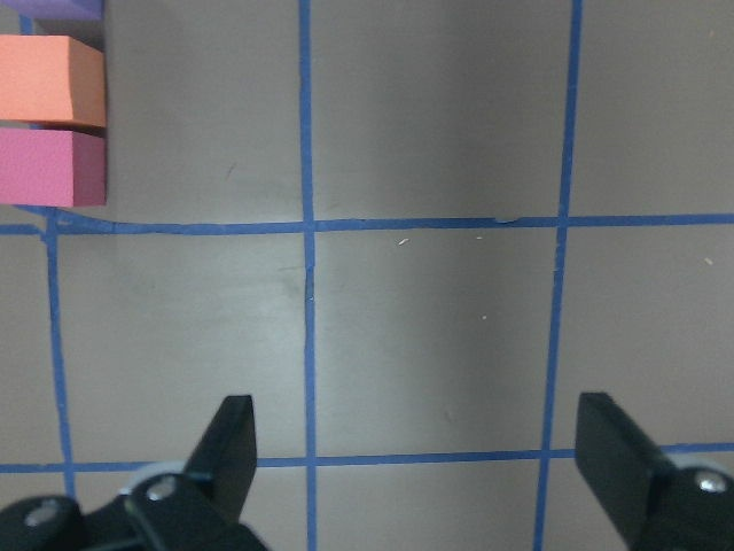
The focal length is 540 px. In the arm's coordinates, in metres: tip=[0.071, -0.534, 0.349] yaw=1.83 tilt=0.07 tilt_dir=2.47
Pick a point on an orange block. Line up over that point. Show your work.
Orange block: at (52, 75)
Spot straight below the gripper: (376, 253)
Gap right in the image ≈ -0.249 m
Gap up in the image ≈ 0.151 m
Image right, in the arm's axes = (cos(yaw), sin(yaw)) = (cos(1.83), sin(1.83)) = (-0.256, 0.967)
Image up, in the arm's axes = (-sin(yaw), cos(yaw)) = (-0.967, -0.256)
Move = gap right × image right + gap up × image up = -0.249 × (-0.256, 0.967) + 0.151 × (-0.967, -0.256) = (-0.082, -0.279) m
Target = tip + move = (0.071, -0.534) + (-0.082, -0.279) = (-0.011, -0.813) m
Length of the move = √((-0.082)² + (-0.279)²) = 0.291 m
Lined up before the move (within 0.02 m)? 0.291 ≥ 0.02, so no
